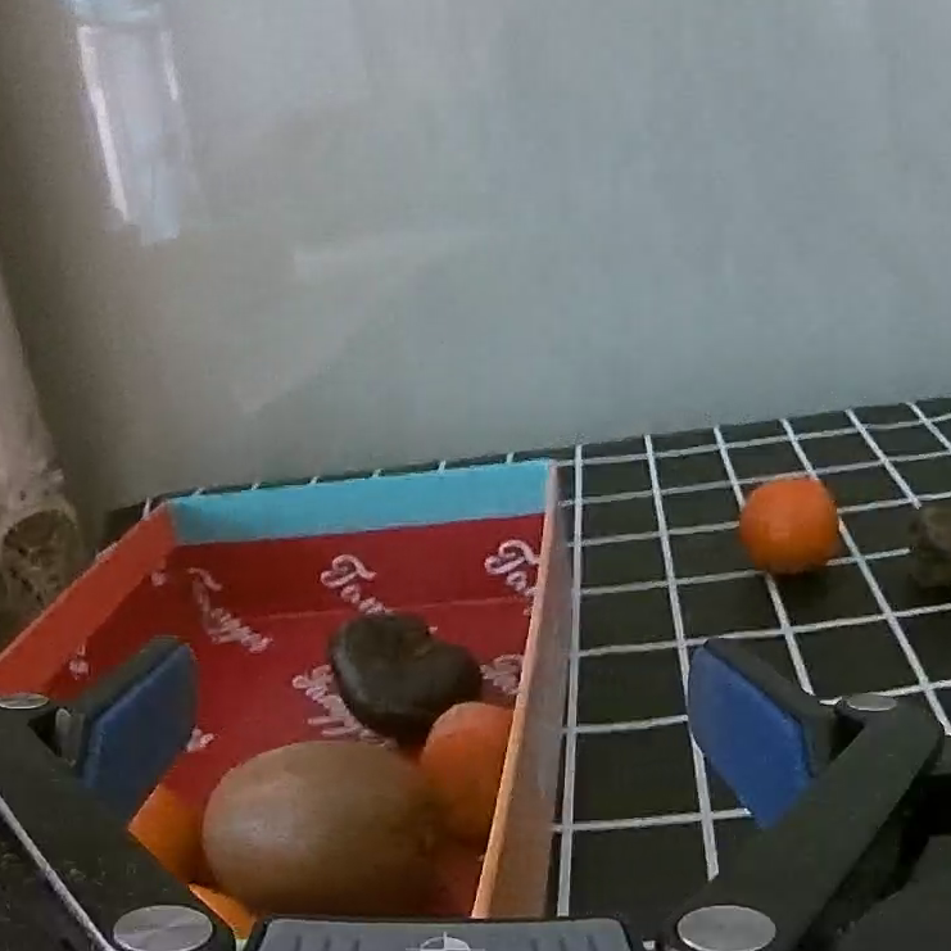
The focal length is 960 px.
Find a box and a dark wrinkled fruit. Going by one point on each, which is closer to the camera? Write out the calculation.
Box: at (250, 575), depth ≈ 39.2 cm
Dark wrinkled fruit: at (393, 673), depth ≈ 29.1 cm
Compare the depths: 29.1 < 39.2
Answer: dark wrinkled fruit
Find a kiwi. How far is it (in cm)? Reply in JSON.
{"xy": [315, 824], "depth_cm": 20.9}
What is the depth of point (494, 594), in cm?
37.7
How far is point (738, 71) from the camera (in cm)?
49.6
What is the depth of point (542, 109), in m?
0.521
